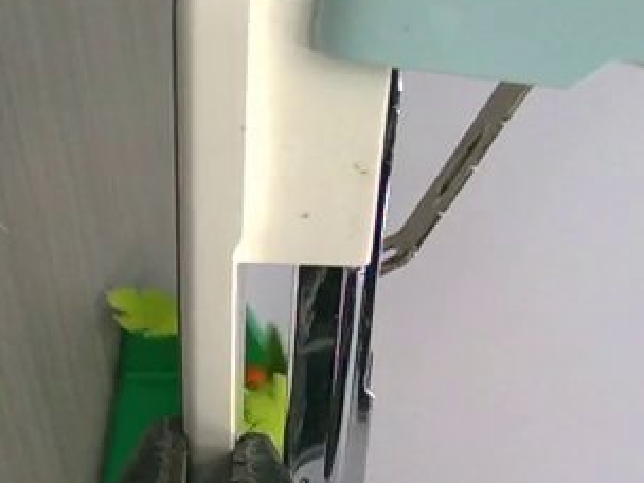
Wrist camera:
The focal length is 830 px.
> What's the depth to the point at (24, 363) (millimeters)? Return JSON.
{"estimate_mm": 360}
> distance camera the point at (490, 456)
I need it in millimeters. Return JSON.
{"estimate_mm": 685}
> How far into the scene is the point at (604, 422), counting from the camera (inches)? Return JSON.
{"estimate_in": 25.9}
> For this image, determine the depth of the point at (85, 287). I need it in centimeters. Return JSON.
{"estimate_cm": 42.3}
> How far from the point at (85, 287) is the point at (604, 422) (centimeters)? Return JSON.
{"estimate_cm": 43.1}
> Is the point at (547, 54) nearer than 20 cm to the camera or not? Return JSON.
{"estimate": true}
